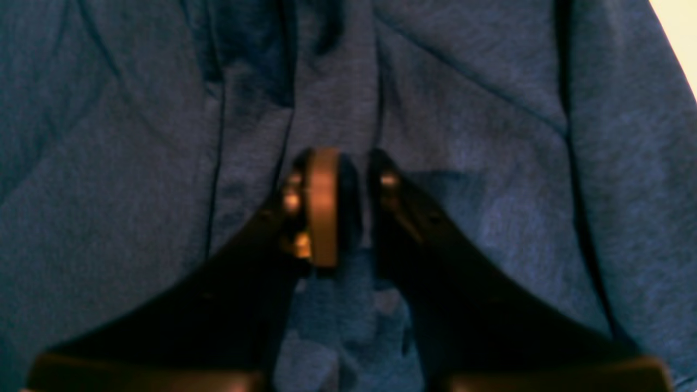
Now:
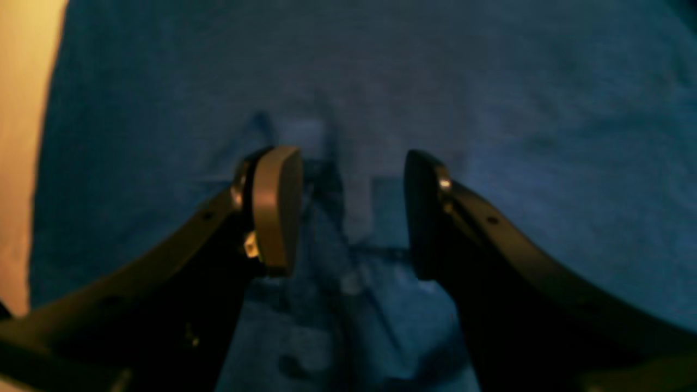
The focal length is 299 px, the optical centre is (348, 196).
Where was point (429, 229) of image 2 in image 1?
on the gripper
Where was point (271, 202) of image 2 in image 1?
moved
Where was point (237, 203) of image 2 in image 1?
on the gripper
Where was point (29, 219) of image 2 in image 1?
out of view
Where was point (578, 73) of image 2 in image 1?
[76, 104]
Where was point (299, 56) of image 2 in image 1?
out of view
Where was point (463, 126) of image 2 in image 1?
[30, 168]
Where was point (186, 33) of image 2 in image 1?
out of view
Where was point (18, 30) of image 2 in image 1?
out of view
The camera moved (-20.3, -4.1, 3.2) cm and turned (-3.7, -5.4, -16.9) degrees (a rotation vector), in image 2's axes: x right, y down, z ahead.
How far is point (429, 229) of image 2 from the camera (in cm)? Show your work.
Same point in image 1: it moves with the camera, so can't triangulate
Depth ~ 9.3 cm
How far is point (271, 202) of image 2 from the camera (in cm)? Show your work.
Same point in image 1: it moved, so can't triangulate
Depth ~ 8.4 cm
